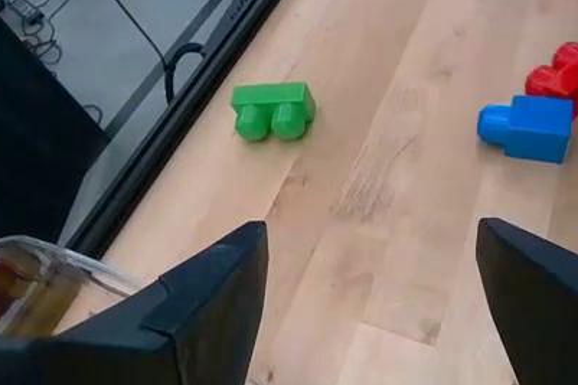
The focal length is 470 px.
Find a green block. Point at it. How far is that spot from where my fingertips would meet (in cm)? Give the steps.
Where the fingertips would meet: pixel (372, 249), depth ≈ 11.0 cm
Green block: pixel (273, 105), depth ≈ 37.7 cm
Forward = object depth − fingertip depth = 37.7 − 11.0 = 26.7 cm
Right of the fingertips ≈ -5.6 cm
Down from the fingertips ≈ -6.9 cm
Straight-line distance = √(forward² + right² + down²) = √(26.7² + (-5.6)² + (-6.9)²) = 28.1 cm
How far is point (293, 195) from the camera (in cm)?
35.7
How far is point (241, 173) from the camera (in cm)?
38.1
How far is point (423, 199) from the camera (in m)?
0.330
